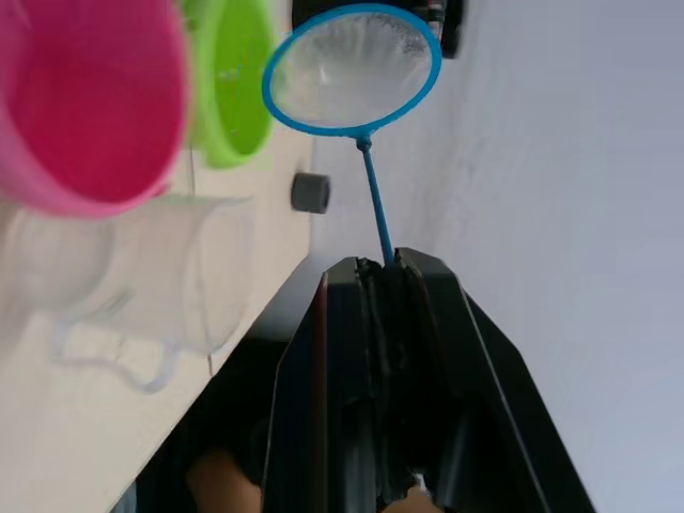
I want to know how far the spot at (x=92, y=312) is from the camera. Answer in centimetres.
25.1 centimetres.
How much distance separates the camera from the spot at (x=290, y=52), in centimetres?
17.3 centimetres.
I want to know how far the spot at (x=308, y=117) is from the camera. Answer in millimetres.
179 millimetres.
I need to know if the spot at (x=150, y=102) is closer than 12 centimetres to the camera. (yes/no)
No.
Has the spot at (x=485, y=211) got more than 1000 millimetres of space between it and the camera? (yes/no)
No.
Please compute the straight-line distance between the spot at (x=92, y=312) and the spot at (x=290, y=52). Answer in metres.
0.192 metres.
